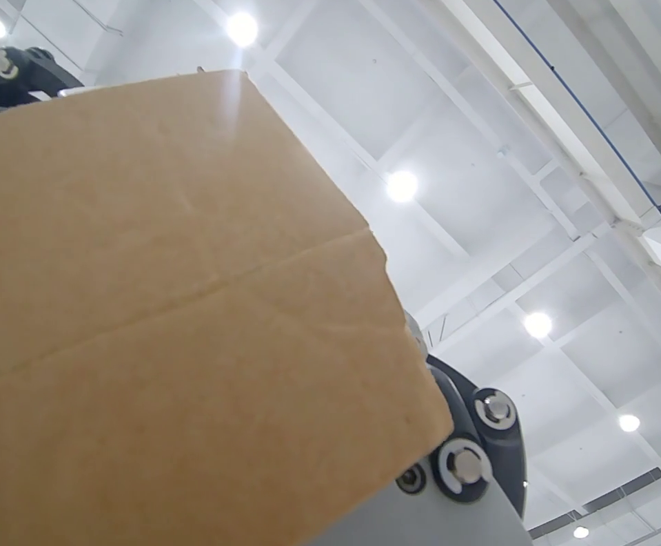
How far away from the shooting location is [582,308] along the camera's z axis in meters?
5.904

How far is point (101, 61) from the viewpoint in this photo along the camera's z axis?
20.081 ft

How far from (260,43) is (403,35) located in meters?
2.672

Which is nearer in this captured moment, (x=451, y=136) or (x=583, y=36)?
(x=583, y=36)

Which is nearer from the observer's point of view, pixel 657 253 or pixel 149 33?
pixel 657 253

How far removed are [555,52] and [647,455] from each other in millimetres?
8068

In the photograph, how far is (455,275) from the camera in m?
6.542

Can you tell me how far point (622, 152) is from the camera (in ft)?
15.612

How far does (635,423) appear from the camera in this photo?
6311mm

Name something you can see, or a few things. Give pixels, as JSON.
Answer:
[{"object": "carton", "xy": [149, 321]}]

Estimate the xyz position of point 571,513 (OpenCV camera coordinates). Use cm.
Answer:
(567.0, 567.4, 755.1)

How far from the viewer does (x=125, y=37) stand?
607.0 cm

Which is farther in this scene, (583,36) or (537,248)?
(537,248)

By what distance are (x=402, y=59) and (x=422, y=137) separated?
1.396m

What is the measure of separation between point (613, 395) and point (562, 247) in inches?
129.49

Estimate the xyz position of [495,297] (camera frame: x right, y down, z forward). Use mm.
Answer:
(3184, 469, 6315)

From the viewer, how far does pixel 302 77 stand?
235.72 inches

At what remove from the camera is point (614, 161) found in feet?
13.309
